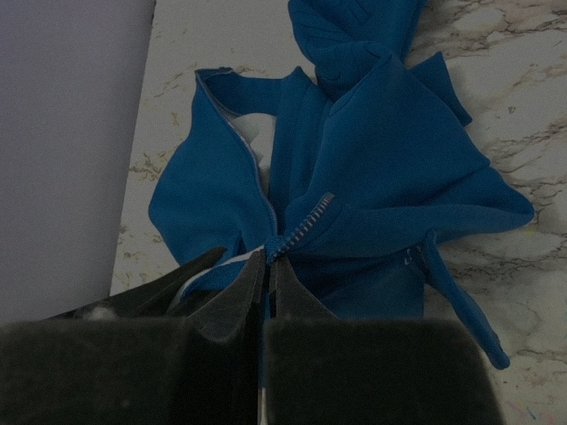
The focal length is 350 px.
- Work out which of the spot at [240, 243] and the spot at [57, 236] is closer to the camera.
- The spot at [240, 243]
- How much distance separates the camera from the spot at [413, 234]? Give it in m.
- 0.196 meters
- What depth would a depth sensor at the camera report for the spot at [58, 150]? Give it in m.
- 0.636 meters
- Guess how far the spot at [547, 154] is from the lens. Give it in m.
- 0.306 meters
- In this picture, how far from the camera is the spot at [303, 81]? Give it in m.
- 0.384 meters
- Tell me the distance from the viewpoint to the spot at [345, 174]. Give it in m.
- 0.275 meters
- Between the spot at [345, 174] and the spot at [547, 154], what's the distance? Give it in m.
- 0.191 meters
